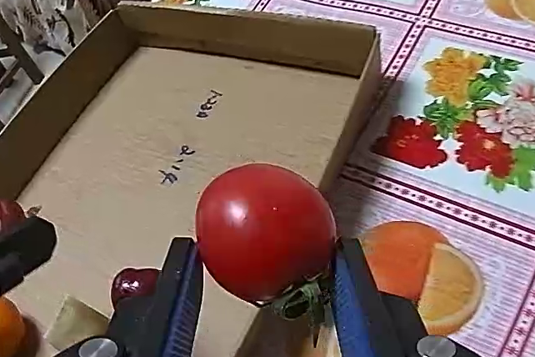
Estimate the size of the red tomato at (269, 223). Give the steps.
Actual span ~ 3.1 cm
Opposite edges: (202, 260), (322, 196)
Apparent span = sqrt((322 - 202)**2 + (260 - 196)**2) = 136 px
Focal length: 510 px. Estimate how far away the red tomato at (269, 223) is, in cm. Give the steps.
Depth = focal length * actual span / apparent span = 510 * 3.1 / 136 = 11.6 cm
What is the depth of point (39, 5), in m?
1.759
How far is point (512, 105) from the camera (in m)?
0.258
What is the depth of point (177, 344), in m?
0.090
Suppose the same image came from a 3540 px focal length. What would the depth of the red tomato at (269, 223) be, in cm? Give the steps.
Depth = focal length * actual span / apparent span = 3540 * 3.1 / 136 = 80.7 cm
